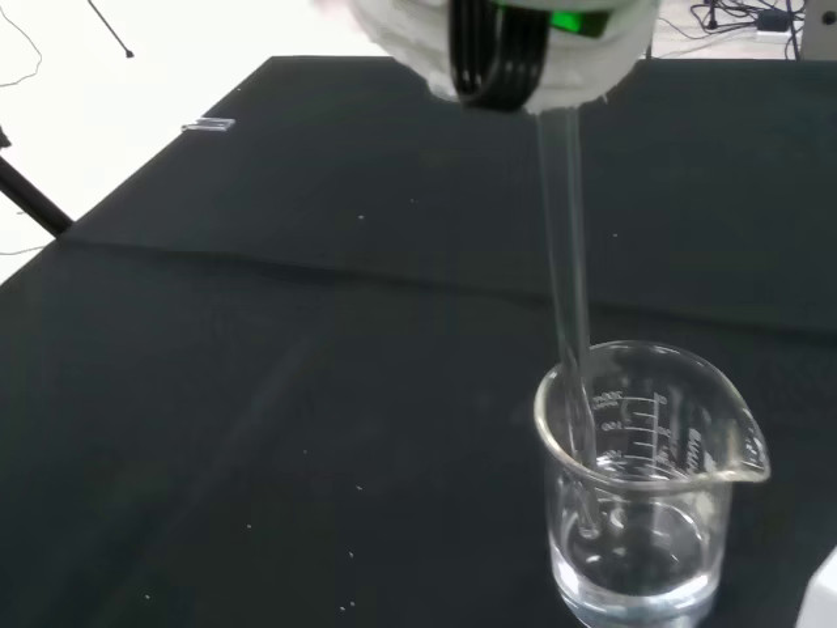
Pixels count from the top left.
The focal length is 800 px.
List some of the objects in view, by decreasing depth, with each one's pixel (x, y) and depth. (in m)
white power strip: [763, 37]; 2.418 m
clear glass beaker: [637, 537]; 0.304 m

